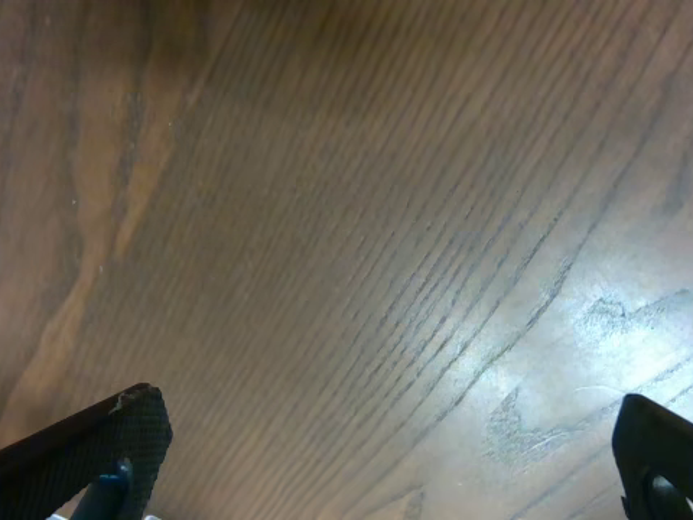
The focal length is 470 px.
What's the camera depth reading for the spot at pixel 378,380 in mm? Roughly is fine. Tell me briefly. Its depth is about 217 millimeters.
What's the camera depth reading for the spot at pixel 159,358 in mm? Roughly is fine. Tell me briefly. Its depth is about 231 millimeters.
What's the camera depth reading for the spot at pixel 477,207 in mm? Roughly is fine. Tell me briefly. Its depth is about 182 millimeters.
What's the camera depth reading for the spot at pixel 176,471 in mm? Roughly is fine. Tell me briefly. Its depth is about 255 millimeters.
